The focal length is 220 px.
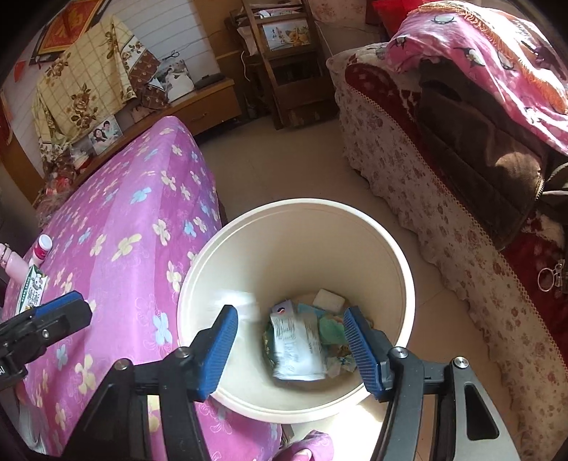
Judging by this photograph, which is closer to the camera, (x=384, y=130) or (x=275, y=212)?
(x=275, y=212)

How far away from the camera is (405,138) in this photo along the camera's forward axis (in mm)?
410

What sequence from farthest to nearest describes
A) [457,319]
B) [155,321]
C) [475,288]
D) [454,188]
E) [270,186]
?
1. [270,186]
2. [457,319]
3. [475,288]
4. [454,188]
5. [155,321]

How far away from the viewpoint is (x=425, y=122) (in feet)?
0.952

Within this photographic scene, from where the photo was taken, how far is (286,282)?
0.414 meters

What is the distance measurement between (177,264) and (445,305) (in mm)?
624

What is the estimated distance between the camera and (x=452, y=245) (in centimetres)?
38.4

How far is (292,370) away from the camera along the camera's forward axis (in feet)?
1.040

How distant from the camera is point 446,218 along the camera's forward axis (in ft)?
1.216

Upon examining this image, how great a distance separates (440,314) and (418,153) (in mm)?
407

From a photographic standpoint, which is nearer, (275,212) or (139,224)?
(139,224)

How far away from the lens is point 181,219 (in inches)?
13.57

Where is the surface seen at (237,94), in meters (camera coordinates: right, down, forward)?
(-0.343, -1.010, 1.393)

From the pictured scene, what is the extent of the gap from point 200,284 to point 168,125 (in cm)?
49.3

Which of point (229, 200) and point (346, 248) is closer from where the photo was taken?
point (346, 248)

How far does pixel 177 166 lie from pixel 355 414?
672 mm

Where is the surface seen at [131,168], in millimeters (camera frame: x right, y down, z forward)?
(-322, -140, 377)

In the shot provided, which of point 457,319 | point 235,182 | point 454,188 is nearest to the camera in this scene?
point 454,188

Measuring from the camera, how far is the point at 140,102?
1140 millimetres

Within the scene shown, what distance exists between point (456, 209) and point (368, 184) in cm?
48.9

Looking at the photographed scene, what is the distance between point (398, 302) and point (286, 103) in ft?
3.974

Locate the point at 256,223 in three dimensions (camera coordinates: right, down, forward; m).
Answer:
(-0.037, -0.010, 0.306)

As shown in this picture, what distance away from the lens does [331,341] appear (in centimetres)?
34.3
